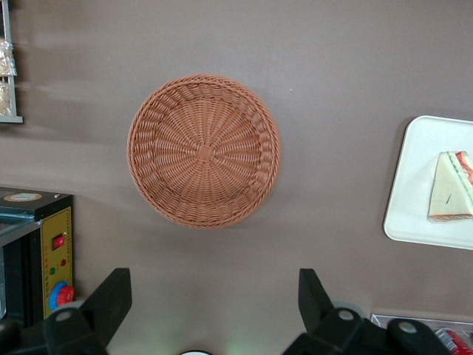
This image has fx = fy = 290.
**Question:** how far is the empty basket near column 203, row 150 away from the gripper tips
**Answer:** 43.9 centimetres.

